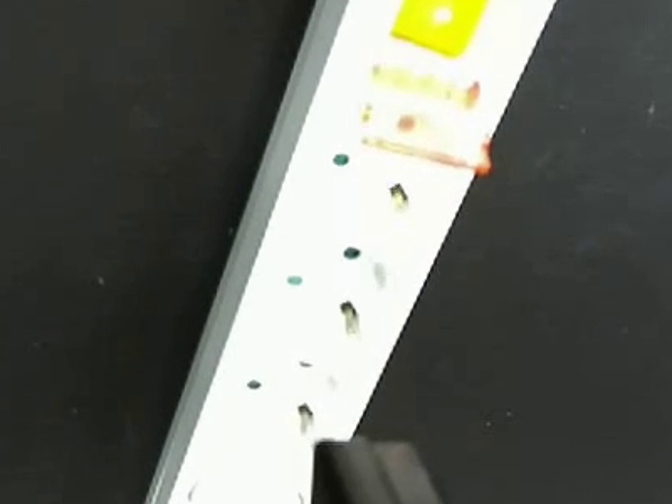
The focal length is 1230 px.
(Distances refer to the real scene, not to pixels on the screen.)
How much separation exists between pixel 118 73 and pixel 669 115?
16.3 centimetres

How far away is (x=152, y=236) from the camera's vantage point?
1.282 feet

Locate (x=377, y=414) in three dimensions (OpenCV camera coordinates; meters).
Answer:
(0.014, 0.058, 0.441)

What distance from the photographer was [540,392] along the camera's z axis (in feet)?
1.457

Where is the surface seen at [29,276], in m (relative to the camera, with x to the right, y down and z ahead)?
(-0.100, 0.007, 0.393)

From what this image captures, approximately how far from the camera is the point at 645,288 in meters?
0.424

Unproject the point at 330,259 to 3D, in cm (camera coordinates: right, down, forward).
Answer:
(-0.2, 0.2, 35.9)

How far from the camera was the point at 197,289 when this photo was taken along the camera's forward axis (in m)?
0.404

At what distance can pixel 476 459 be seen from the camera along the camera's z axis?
0.459 m

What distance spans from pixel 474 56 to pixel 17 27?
0.126 metres

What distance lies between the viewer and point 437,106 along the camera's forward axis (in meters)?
0.338

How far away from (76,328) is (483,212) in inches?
5.39

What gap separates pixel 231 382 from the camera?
0.392 metres

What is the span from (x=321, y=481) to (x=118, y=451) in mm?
293

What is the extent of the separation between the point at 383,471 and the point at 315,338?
222 millimetres

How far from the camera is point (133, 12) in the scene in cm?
35.1

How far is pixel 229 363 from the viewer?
38.8 cm

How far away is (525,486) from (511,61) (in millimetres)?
196
